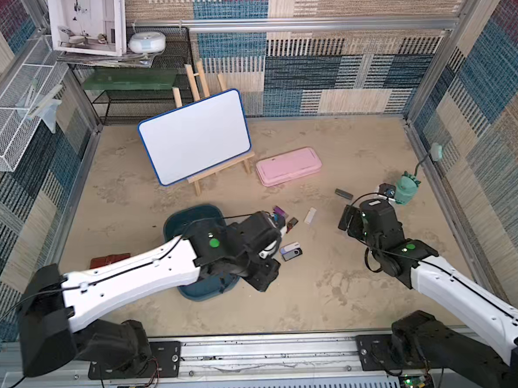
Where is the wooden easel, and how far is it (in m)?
(195, 73), 0.872 m
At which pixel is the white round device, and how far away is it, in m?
(144, 41), 0.888 m
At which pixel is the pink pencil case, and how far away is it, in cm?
(291, 165), 107.0 cm
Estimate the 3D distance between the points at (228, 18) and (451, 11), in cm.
64.7
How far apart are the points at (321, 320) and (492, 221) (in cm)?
52.9
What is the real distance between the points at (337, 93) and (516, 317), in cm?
86.2
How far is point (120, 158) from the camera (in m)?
1.14
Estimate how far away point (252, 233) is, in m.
0.55
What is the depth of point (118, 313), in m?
0.82
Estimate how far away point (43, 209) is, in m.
0.94
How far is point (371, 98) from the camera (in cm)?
122.0
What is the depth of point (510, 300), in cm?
83.3
